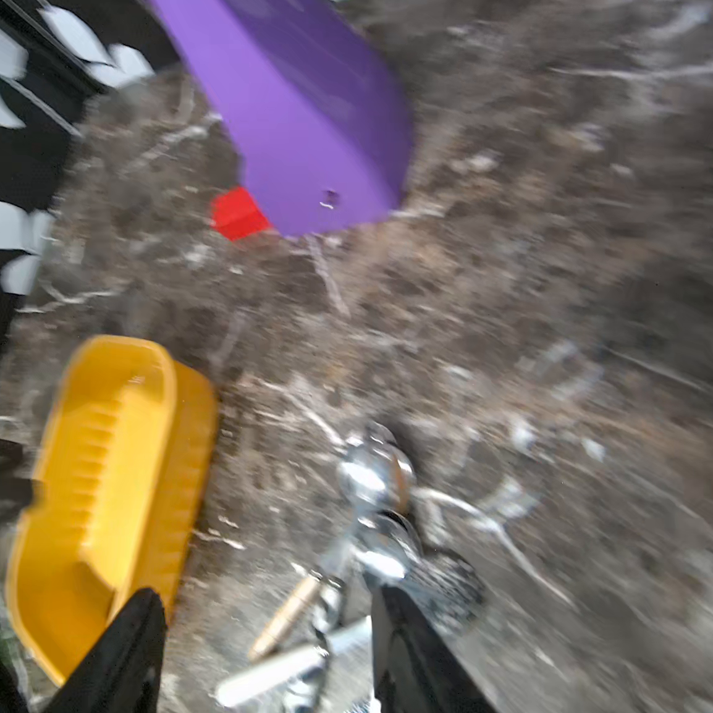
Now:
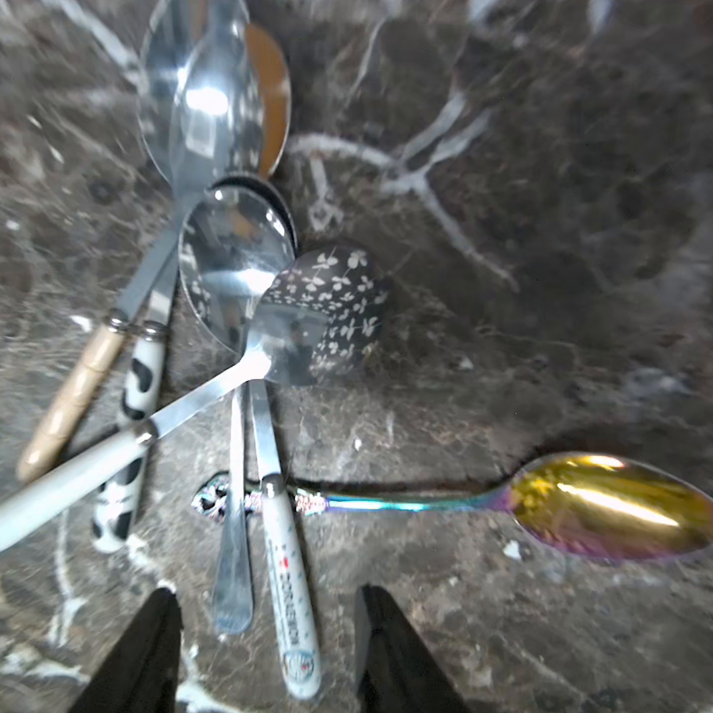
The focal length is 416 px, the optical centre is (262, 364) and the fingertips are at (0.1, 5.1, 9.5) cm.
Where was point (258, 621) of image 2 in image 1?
out of view
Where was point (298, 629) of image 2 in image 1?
out of view
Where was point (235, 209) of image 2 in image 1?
[379, 531]
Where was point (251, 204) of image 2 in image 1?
[390, 525]
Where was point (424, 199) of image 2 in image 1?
[501, 537]
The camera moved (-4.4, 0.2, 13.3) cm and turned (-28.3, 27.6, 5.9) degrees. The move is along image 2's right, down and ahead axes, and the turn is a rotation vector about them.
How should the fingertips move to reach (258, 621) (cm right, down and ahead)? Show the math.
In image 1: out of view, so can't triangulate
Depth ≈ 17.6 cm
Right of the camera ≈ -0.2 cm
Down from the camera ≈ 10.1 cm
From the fingertips = (right, down, depth) - fingertips = (-0.2, 10.1, 17.6) - (0.1, 5.1, 9.5) = (-0.3, 5.0, 8.1) cm
Between the fingers? no
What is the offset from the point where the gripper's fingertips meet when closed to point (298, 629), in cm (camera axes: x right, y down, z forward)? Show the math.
In image 1: out of view, so can't triangulate
Depth ≈ 15.7 cm
Right of the camera ≈ 1.3 cm
Down from the camera ≈ 9.3 cm
From the fingertips = (right, down, depth) - fingertips = (1.3, 9.3, 15.7) - (0.1, 5.1, 9.5) = (1.2, 4.2, 6.2) cm
Between the fingers? no
